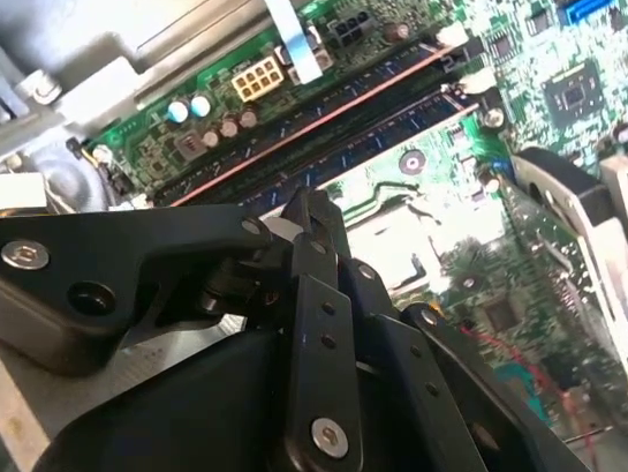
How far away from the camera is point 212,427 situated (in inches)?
2.49

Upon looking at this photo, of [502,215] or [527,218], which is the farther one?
[502,215]

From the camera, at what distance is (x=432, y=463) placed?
0.067 metres

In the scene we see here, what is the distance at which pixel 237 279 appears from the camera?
107mm

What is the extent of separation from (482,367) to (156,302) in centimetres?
7.5

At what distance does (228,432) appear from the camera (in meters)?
0.064

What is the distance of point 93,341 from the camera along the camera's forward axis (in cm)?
6.4

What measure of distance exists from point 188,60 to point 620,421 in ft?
0.897

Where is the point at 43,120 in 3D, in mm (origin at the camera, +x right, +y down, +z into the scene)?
(-112, -48, 184)

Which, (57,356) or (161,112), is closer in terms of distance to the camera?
(57,356)

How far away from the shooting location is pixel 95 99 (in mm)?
194

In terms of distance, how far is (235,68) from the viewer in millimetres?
184

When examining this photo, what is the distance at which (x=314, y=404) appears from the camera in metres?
0.067

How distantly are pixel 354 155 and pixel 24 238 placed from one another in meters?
0.129

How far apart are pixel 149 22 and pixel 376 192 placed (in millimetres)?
124

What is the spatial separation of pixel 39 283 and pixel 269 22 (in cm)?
15.5

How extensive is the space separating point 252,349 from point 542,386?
0.233m

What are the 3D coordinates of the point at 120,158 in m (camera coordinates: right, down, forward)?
(-0.088, -0.035, 0.202)

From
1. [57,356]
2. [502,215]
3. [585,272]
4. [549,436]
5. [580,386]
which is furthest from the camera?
[580,386]

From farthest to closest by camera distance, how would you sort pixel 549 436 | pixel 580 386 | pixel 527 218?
pixel 580 386
pixel 527 218
pixel 549 436

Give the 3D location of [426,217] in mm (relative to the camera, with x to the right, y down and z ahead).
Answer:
(54, -9, 220)

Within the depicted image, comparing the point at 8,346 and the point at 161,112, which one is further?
the point at 161,112

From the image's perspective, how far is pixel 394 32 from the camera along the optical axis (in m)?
0.175
